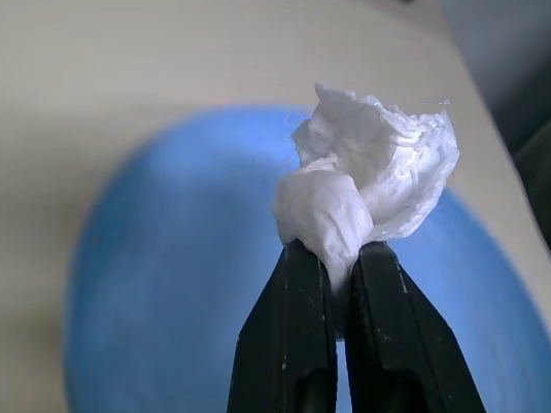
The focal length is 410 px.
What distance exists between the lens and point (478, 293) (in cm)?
20.8

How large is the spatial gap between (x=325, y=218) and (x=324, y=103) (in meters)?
0.040

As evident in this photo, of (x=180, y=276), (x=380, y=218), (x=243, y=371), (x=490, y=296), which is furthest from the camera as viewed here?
(x=490, y=296)

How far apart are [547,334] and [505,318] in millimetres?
19

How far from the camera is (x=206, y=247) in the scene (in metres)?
0.156

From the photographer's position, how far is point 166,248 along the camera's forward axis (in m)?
0.149

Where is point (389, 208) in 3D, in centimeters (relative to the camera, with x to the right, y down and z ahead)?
(2.7, 0.0, 9.5)

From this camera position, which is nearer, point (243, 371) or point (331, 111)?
point (243, 371)

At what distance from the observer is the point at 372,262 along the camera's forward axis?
0.075 m

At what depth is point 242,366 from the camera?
2.39 inches

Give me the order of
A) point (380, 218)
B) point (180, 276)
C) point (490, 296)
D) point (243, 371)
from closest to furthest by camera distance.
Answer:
point (243, 371)
point (380, 218)
point (180, 276)
point (490, 296)

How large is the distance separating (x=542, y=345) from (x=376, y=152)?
0.159m

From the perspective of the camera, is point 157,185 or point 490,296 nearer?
point 157,185

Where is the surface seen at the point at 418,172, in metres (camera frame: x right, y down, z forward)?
(0.035, -0.008, 0.097)

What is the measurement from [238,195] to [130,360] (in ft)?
0.260

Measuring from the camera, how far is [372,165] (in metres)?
0.095

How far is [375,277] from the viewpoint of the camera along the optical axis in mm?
72

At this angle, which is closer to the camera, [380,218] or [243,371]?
[243,371]

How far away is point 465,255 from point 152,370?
0.553ft

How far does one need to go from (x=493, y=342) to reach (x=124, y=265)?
0.570 ft

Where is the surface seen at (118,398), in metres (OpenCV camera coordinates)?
(-0.046, 0.057, 0.120)

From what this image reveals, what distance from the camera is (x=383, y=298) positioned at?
68mm

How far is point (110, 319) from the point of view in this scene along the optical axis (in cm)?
13.1
